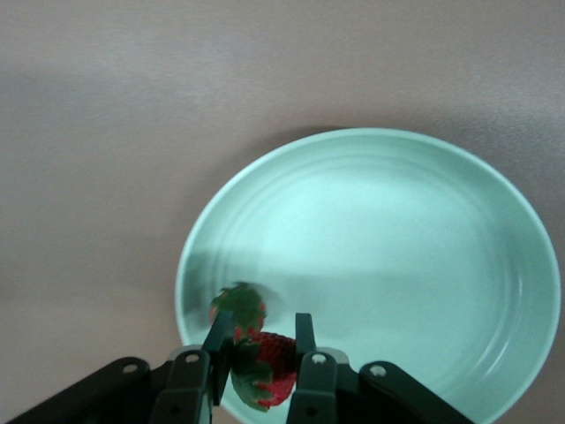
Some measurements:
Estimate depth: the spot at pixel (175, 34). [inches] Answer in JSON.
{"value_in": 6.9}
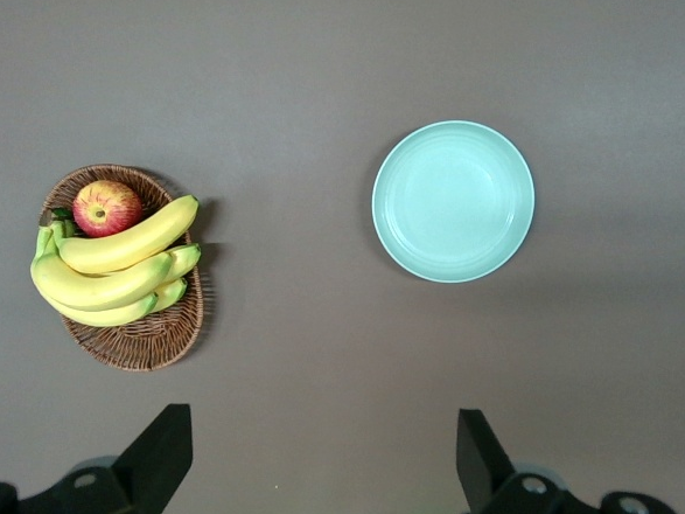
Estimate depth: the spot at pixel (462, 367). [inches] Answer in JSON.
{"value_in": 24.3}
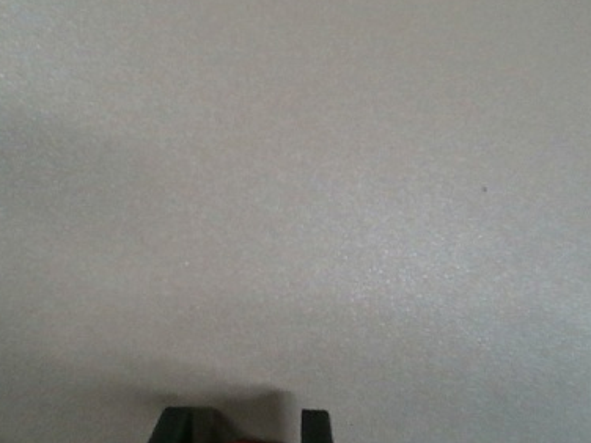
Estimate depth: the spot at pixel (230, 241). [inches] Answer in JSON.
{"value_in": 6.3}
